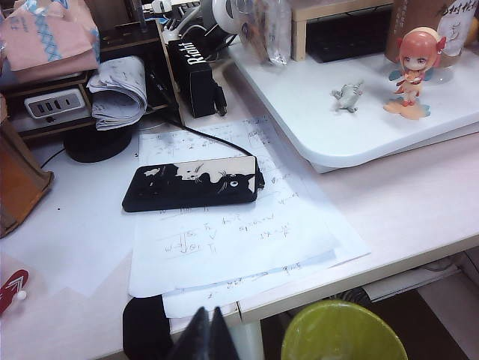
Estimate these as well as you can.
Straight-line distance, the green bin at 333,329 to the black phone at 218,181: 0.594 m.
